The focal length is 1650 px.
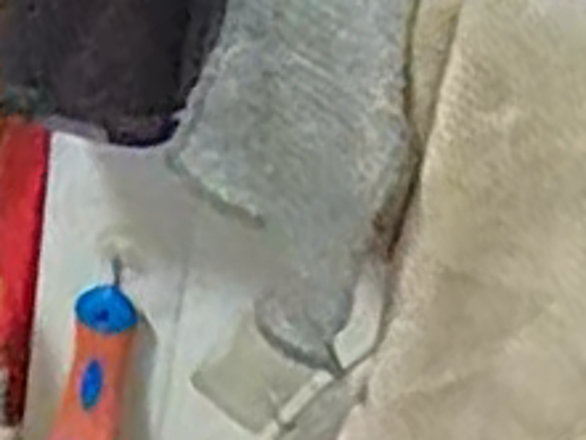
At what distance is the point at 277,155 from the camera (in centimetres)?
50.2

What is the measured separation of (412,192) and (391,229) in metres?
0.013

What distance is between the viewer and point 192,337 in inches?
28.46

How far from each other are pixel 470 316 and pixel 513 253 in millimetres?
24

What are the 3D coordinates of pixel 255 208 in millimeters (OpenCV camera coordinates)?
(-12, -4, 520)

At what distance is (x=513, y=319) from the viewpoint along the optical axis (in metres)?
0.499

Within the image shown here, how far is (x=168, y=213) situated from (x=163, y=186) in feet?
0.044

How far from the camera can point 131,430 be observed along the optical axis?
0.738 metres

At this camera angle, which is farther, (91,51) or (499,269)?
(91,51)

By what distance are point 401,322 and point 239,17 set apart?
105 mm

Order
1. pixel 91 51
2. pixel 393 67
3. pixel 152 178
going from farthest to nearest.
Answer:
pixel 152 178 > pixel 91 51 > pixel 393 67

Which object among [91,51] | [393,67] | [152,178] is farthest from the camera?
[152,178]

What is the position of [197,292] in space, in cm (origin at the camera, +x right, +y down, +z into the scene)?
(-4.1, 3.2, 71.5)

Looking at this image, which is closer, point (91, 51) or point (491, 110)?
point (491, 110)

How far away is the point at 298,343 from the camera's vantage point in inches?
19.55

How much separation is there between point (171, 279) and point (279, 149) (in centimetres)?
22.5

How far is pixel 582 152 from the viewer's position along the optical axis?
0.475 metres

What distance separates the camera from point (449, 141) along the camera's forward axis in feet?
1.559

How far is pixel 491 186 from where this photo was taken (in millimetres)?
478

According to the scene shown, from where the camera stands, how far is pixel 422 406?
0.503 m

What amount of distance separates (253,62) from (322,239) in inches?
2.41

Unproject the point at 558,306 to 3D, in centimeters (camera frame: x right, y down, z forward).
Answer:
(7.6, 2.5, 48.5)
